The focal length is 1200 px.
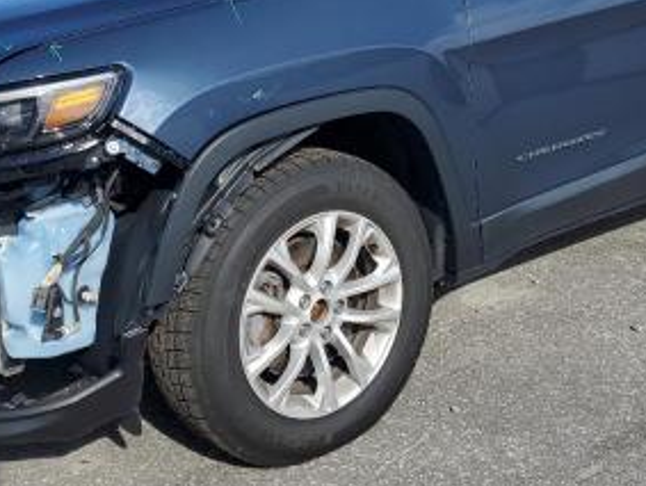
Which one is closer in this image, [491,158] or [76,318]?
[76,318]

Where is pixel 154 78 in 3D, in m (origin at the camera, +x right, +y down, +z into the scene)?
(-0.39, -0.38, 2.77)

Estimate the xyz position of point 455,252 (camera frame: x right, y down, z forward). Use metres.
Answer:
(0.39, 0.03, 3.51)

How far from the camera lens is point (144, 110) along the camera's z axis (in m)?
2.74

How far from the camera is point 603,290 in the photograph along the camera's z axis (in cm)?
439

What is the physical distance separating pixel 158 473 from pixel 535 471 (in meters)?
1.00

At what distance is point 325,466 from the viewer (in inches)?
130

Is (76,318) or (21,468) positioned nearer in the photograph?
(76,318)

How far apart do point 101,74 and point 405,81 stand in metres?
0.86

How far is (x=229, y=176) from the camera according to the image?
2947 mm

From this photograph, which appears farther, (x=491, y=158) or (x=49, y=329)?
(x=491, y=158)

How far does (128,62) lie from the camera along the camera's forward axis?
2759 millimetres

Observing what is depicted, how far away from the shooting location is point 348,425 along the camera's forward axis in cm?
331

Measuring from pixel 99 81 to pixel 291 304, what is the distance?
793mm

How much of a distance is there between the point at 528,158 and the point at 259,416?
113 centimetres

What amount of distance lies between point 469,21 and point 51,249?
1331 mm

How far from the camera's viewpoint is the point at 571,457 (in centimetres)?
327

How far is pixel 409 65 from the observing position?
320cm

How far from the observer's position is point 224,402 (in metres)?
3.03

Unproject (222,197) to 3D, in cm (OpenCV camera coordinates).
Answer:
(-24, -11, 295)

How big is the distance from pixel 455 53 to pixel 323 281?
28.9 inches
